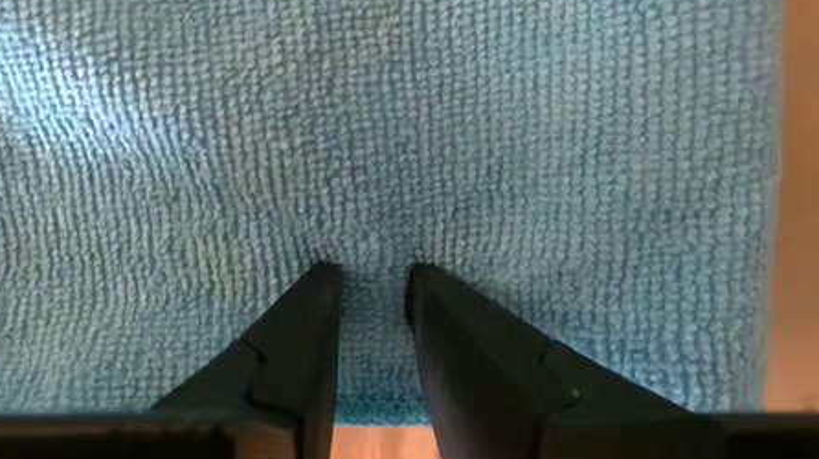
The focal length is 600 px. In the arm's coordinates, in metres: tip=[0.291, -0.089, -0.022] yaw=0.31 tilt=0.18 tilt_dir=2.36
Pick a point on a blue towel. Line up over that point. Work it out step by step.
Blue towel: pixel (267, 65)
Spot straight below the gripper: (386, 294)
Offset right in the picture ≈ -0.020 m
Offset up in the picture ≈ 0.041 m
Picture right, in the arm's axes = (cos(yaw), sin(yaw)) = (cos(0.31), sin(0.31)) = (0.952, 0.305)
Picture up, in the arm's axes = (-sin(yaw), cos(yaw)) = (-0.305, 0.952)
Move = offset right × picture right + offset up × picture up = -0.020 × (0.952, 0.305) + 0.041 × (-0.305, 0.952) = (-0.032, 0.033) m
Goal = tip + move = (0.291, -0.089) + (-0.032, 0.033) = (0.259, -0.056) m
Distance to move = √((-0.032)² + 0.033²) = 0.046 m
Already lined up (within 0.02 m)? 0.046 ≥ 0.02, so no
